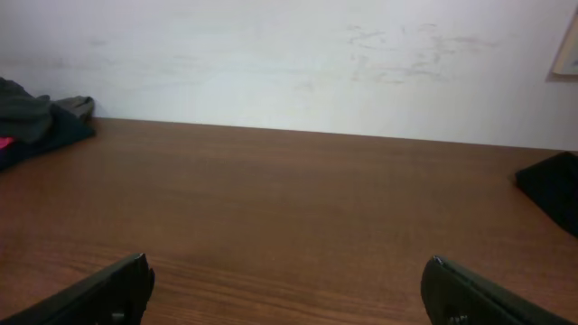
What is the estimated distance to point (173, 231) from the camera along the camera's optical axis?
360mm

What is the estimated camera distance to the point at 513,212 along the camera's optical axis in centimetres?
38.8

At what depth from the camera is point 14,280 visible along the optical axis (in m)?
0.298

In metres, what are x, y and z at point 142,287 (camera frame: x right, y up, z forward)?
(-0.044, -0.039, 0.089)

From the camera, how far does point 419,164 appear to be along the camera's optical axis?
0.500 m

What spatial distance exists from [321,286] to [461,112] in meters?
0.465

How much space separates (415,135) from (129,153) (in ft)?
1.853

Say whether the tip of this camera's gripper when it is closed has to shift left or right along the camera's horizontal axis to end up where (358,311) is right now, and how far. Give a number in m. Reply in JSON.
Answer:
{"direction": "right", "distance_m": 0.067}

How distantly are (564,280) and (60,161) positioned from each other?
733 mm

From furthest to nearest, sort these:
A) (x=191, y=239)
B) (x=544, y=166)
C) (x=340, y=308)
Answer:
(x=544, y=166)
(x=191, y=239)
(x=340, y=308)

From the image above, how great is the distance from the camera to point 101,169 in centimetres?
49.4

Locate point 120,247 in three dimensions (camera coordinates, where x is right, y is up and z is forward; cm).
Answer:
(-19.3, -10.0, 33.8)

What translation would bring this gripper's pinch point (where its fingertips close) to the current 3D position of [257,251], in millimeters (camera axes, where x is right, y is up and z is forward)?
(-32, -67, 238)

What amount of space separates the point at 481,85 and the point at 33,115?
80.7 centimetres

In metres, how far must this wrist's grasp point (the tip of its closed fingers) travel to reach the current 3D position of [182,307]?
0.225

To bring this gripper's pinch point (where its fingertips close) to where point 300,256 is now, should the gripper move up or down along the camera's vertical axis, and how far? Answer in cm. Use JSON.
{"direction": "down", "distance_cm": 7.1}

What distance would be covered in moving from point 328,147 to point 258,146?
0.438 ft

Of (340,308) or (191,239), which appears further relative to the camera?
(191,239)

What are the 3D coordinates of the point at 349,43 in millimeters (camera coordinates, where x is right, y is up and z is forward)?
(119, 220, 545)

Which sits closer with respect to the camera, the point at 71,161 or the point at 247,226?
the point at 247,226

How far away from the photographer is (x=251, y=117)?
0.649m

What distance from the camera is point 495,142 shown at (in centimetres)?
58.0

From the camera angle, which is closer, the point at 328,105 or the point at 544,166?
the point at 544,166

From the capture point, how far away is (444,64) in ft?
1.737

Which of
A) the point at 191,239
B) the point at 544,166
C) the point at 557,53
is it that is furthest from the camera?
the point at 557,53

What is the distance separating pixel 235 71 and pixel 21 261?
45.3 cm

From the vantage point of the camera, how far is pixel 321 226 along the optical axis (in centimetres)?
36.9
